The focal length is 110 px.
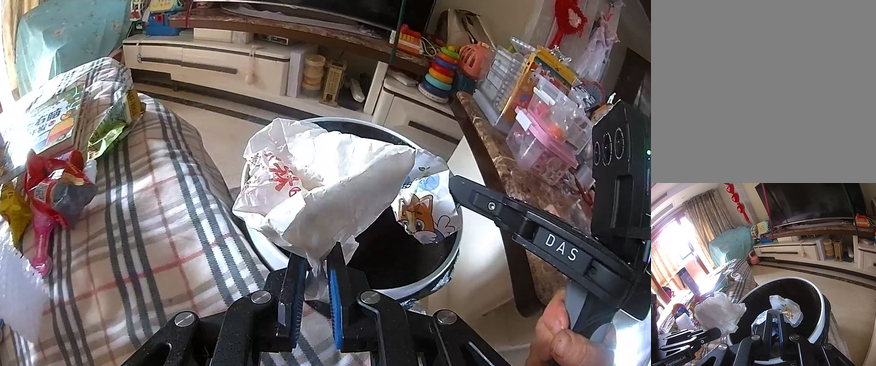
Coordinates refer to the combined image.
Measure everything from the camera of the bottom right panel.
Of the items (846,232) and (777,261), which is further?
(777,261)

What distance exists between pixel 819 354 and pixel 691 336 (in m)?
0.187

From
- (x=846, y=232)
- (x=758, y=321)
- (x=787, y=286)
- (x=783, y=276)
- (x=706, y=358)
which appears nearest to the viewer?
(x=706, y=358)

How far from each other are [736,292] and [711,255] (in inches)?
87.57

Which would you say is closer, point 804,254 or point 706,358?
point 706,358

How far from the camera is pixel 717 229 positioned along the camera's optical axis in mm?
2345

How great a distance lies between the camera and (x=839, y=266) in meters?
0.801

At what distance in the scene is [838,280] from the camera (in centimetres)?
78.3

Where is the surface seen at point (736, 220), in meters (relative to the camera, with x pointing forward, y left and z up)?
(2.349, 0.668, 1.341)

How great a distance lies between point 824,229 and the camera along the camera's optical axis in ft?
2.499

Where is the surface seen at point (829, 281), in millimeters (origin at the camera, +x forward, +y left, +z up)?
(829, -593, -48)

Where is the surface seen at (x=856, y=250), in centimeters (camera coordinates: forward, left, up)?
(63.4, -76.7, 23.7)

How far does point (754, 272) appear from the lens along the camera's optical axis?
5.498 ft

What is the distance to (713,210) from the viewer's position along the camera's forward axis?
2.139 metres

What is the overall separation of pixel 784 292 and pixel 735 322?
0.523 ft

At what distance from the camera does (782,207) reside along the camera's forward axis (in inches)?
44.38

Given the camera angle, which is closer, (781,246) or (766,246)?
(781,246)

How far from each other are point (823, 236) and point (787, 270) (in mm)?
606

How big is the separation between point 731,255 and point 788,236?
101.9 cm

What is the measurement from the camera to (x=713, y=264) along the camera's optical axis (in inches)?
94.66

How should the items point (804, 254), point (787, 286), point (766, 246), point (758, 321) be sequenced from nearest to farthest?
1. point (758, 321)
2. point (787, 286)
3. point (804, 254)
4. point (766, 246)

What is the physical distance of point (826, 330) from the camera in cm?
13.1

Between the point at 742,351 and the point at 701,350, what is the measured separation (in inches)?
10.15
